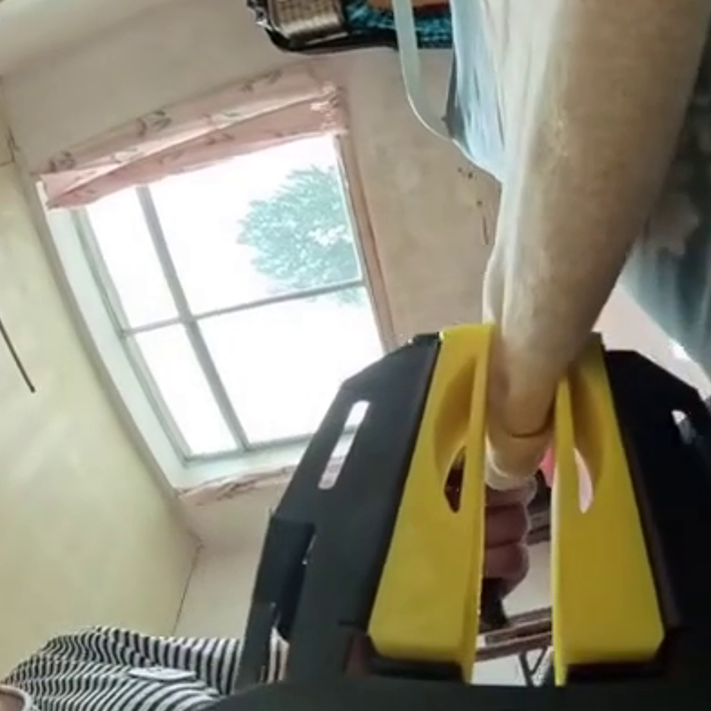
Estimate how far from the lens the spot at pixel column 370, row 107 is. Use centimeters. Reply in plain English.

The depth of the spot at pixel column 370, row 107 is 312.2 cm.

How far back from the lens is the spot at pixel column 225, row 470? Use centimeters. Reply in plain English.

Looking through the camera, the spot at pixel column 225, row 470 is about 479.9 cm away.

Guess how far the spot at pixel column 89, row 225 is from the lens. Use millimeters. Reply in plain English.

The spot at pixel column 89, row 225 has a depth from the camera of 3953 mm.

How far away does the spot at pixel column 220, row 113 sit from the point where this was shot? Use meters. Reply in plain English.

From where the picture was taken, the spot at pixel column 220, row 113 is about 3.170 m away.

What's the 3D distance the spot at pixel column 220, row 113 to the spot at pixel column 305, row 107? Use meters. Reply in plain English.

From the spot at pixel column 220, row 113 to the spot at pixel column 305, row 107 it is 0.572 m.

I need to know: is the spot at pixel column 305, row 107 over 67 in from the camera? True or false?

true

